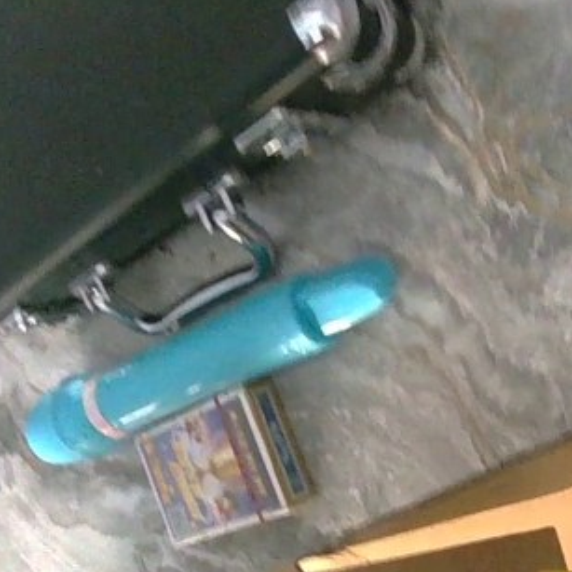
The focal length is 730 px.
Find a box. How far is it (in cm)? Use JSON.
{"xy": [222, 464], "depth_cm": 33.7}
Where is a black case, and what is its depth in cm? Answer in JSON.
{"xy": [73, 56], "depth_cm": 28.2}
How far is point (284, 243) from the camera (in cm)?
32.0
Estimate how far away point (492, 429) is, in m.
0.274
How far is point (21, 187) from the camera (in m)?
0.318
